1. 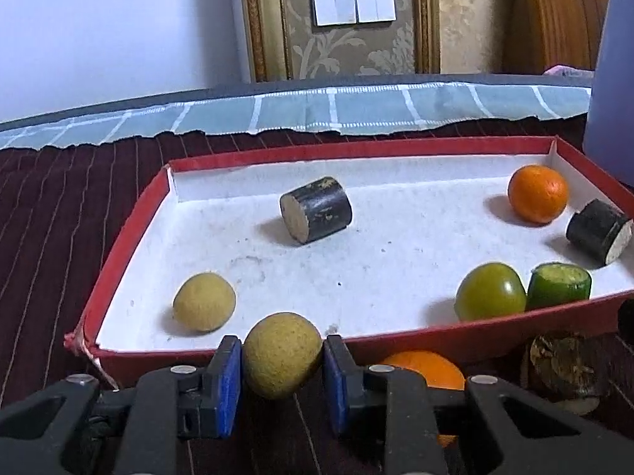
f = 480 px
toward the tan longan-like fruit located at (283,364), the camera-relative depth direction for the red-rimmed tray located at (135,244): closer
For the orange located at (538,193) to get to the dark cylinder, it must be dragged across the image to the left.
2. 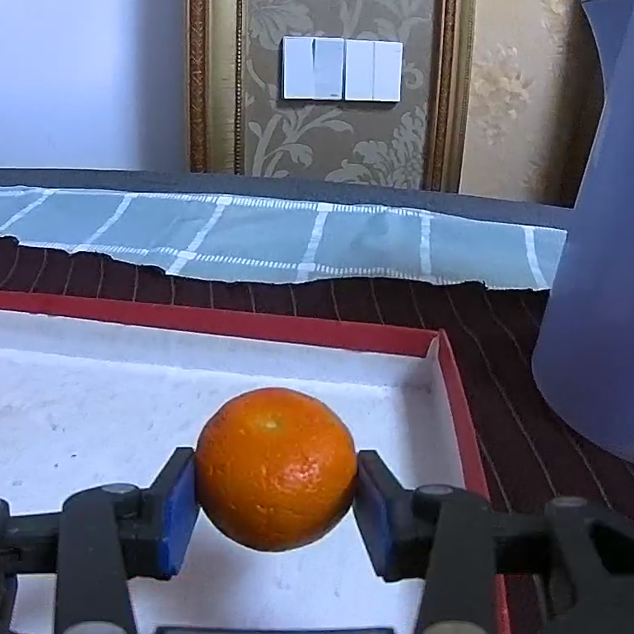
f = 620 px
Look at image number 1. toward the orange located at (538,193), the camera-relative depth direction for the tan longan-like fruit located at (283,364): farther
